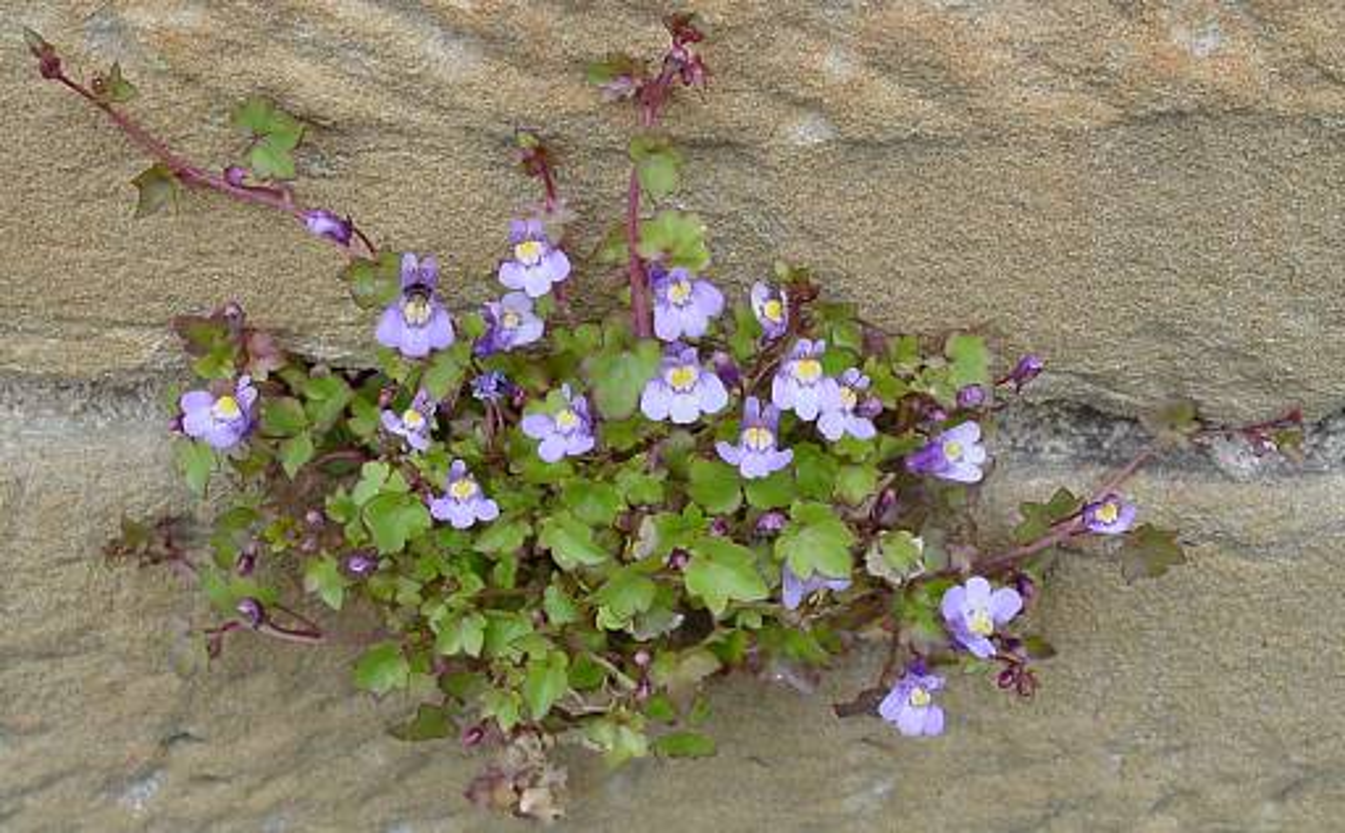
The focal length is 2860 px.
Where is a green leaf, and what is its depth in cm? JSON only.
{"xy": [723, 574], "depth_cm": 39.5}
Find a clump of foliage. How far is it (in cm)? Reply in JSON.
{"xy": [608, 469], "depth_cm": 40.2}
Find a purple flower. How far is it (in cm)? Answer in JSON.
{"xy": [416, 311], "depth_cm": 38.9}
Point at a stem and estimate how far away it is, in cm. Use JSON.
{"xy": [200, 172], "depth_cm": 38.6}
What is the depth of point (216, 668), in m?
0.442
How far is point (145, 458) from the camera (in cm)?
42.1
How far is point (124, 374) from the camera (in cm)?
41.3
